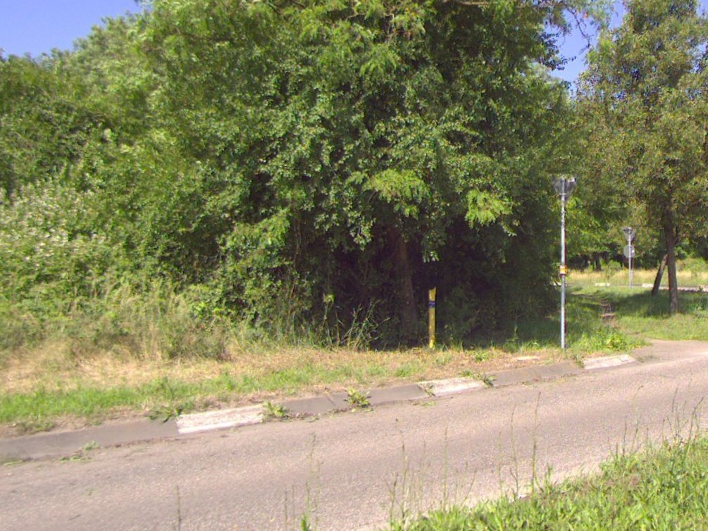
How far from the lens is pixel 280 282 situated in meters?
11.4

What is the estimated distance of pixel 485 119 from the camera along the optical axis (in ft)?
38.2

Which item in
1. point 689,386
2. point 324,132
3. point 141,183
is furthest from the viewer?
point 141,183

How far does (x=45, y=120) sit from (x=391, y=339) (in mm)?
11150

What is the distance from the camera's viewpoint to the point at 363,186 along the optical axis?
427 inches

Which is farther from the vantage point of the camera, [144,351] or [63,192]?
[63,192]

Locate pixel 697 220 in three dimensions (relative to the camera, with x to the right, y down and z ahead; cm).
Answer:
(906, -115, 1728)

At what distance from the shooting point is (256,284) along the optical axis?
38.2 feet

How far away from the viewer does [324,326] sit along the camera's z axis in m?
12.8

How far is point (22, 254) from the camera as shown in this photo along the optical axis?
11.8 metres

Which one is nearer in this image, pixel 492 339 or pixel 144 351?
pixel 144 351

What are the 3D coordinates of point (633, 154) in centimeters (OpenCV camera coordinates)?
(756, -290, 1795)

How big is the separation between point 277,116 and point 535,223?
5.83 meters

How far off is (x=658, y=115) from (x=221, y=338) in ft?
35.1

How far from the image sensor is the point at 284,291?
11033 millimetres

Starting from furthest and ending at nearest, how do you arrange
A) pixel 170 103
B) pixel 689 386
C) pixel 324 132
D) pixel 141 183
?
pixel 170 103 > pixel 141 183 > pixel 324 132 > pixel 689 386

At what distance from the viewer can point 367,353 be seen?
10.1m

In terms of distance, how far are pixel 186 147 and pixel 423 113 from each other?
632 centimetres

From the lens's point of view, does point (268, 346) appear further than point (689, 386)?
Yes

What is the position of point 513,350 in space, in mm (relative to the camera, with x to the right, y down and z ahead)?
(2467, 1261, 10509)

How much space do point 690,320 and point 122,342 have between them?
11863mm

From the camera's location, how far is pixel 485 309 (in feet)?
54.1

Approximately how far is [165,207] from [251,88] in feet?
8.14
